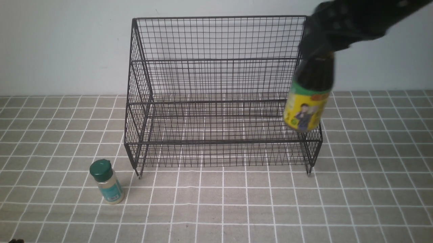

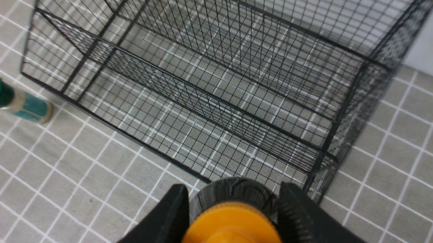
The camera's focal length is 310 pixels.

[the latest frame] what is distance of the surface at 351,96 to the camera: Seen from the camera, the surface at 351,96 lies at a depth of 42.8 centimetres.
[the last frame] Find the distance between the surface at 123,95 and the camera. The photo places the surface at 123,95 at a depth of 47.2 centimetres.
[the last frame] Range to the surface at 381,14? The surface at 381,14 is at a depth of 38.9 centimetres.
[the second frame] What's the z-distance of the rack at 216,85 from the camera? From the lens, the rack at 216,85 is about 46.4 centimetres away.
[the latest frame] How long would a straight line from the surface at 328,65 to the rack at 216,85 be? A straight line from the surface at 328,65 to the rack at 216,85 would be 16.8 centimetres long.
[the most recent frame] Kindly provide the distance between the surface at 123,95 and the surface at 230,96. The 3D distance between the surface at 123,95 and the surface at 230,96 comes to 16.5 centimetres.
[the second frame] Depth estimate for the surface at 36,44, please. Seen from the camera, the surface at 36,44 lies at a depth of 50.5 centimetres.
